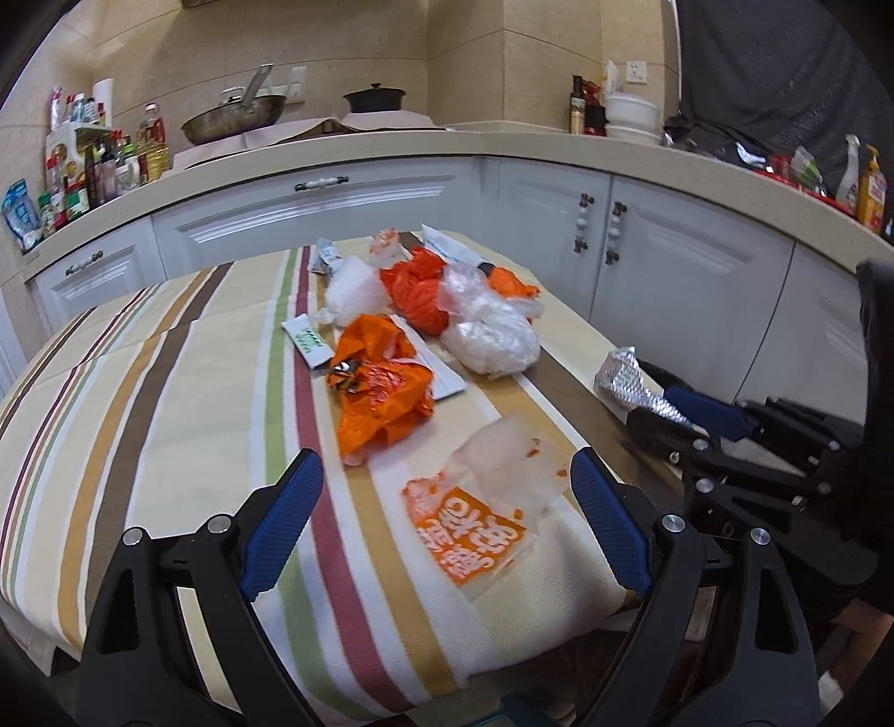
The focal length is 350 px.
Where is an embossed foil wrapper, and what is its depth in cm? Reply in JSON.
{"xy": [619, 377], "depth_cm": 17.8}
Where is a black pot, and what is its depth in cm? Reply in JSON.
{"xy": [370, 99], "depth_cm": 76.2}
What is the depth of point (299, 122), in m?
0.599
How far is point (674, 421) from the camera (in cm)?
13.2
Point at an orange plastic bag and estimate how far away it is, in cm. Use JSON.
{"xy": [383, 392], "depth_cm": 15.3}
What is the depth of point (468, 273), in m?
0.216
